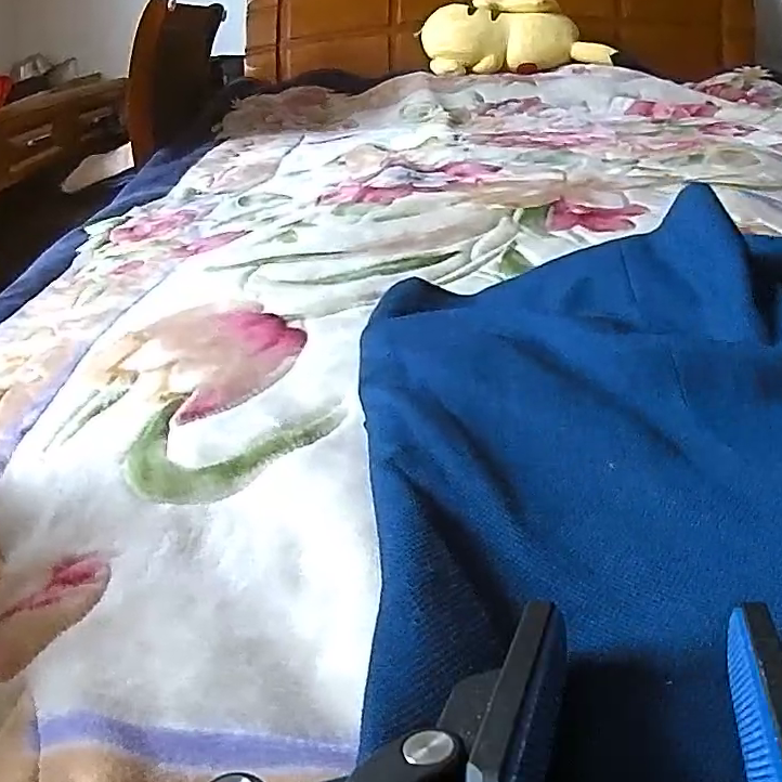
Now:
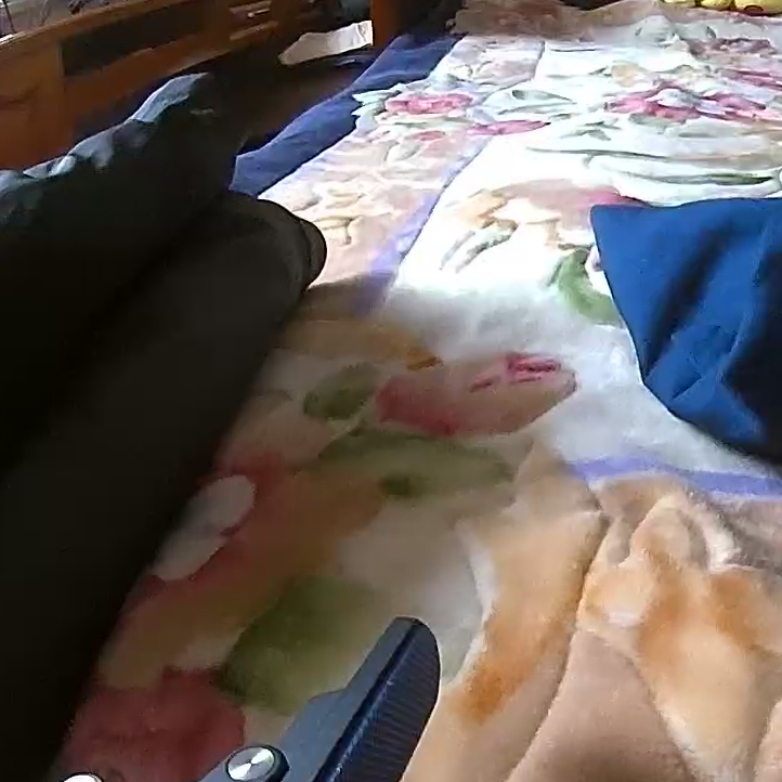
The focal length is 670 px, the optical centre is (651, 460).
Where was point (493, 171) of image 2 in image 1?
[154, 305]
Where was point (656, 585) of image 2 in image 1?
out of view
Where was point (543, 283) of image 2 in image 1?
[122, 453]
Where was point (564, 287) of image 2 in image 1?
[137, 456]
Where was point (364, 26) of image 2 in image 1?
[131, 143]
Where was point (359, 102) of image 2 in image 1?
[87, 235]
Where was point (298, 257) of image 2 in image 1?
out of view
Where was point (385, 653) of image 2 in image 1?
on the gripper
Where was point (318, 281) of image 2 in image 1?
out of view
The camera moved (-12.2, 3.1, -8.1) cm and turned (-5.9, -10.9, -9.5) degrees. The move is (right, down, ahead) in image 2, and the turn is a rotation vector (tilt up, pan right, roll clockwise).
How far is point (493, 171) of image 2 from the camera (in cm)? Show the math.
Same point in image 1: (154, 305)
Lens distortion: too large to triangulate
Depth ≈ 47.7 cm
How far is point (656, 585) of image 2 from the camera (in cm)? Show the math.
Same point in image 1: out of view, so can't triangulate
Depth ≈ 16.4 cm
